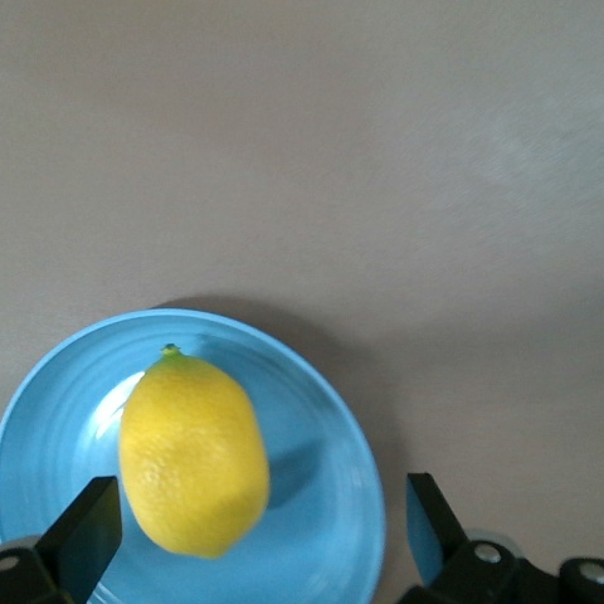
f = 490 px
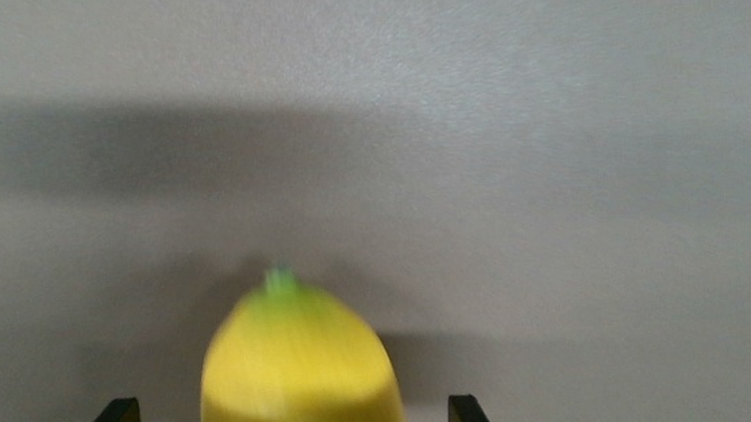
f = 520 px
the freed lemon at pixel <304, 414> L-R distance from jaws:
Right by 4 mm
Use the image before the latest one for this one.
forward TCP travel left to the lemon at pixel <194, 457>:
25 mm
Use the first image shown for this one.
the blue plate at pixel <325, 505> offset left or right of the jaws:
Right by 25 mm
